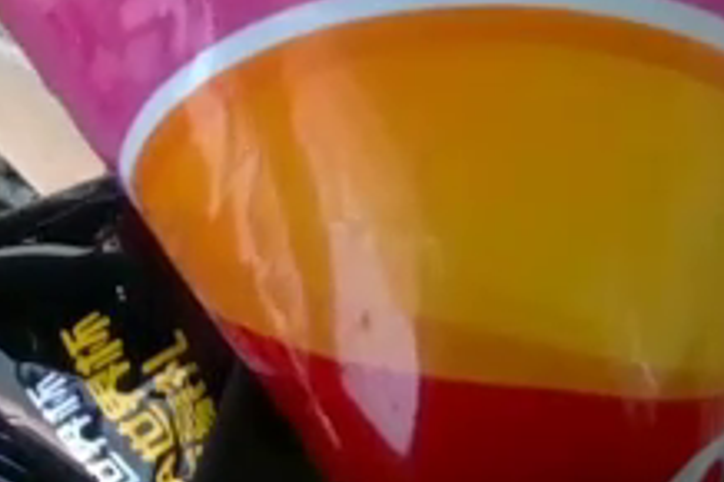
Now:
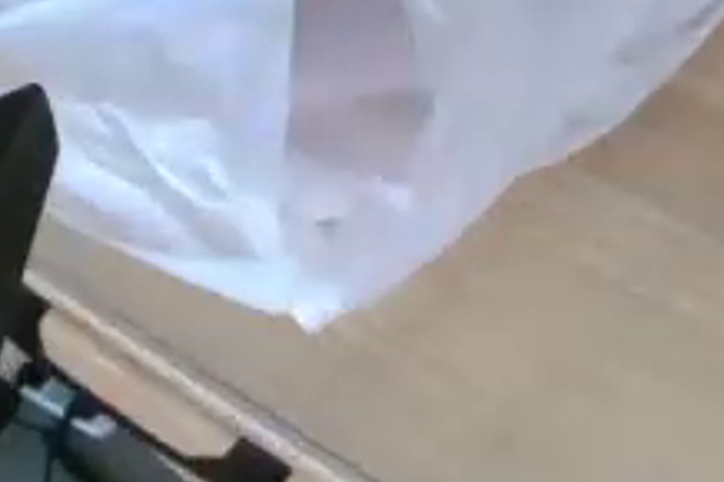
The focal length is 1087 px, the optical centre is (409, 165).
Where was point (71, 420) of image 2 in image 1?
hidden
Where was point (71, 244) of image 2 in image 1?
hidden
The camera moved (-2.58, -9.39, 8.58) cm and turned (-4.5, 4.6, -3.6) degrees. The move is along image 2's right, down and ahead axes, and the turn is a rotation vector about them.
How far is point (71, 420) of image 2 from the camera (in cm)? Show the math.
In image 1: hidden, so can't triangulate
Depth ≈ 122.2 cm
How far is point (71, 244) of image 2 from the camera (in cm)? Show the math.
In image 1: hidden, so can't triangulate
Depth ≈ 31.6 cm
